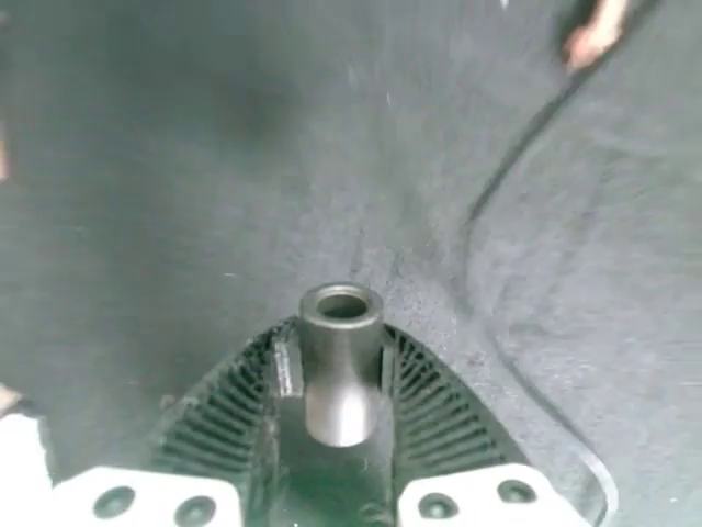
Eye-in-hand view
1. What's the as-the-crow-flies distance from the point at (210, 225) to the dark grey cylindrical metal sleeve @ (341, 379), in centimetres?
12.6 cm
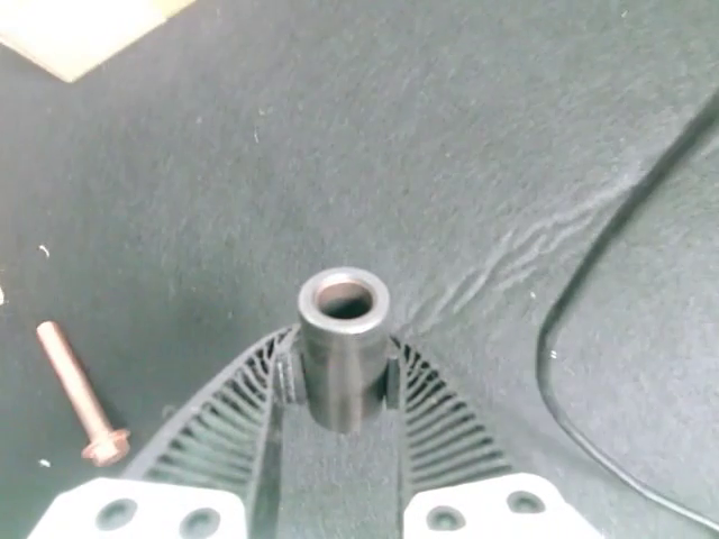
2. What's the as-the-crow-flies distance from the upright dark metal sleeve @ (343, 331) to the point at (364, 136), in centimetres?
14.7 cm
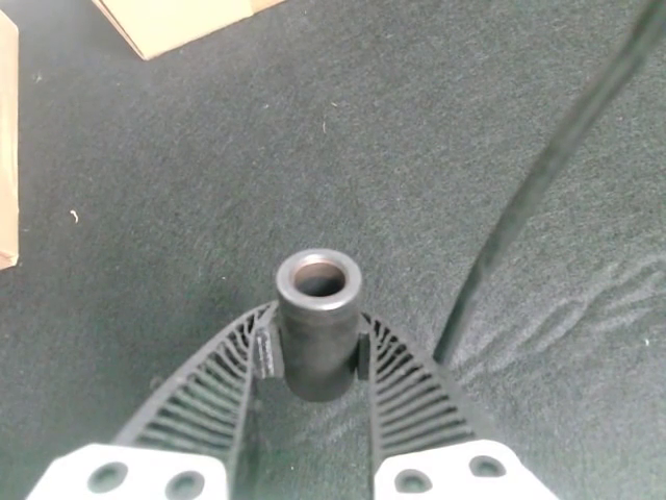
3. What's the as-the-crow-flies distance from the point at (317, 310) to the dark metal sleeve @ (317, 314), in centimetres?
0.1 cm
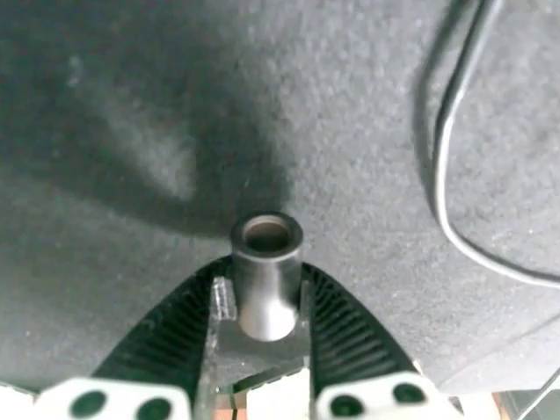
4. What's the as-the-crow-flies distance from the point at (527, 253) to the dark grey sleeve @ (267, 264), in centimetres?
11.0 cm
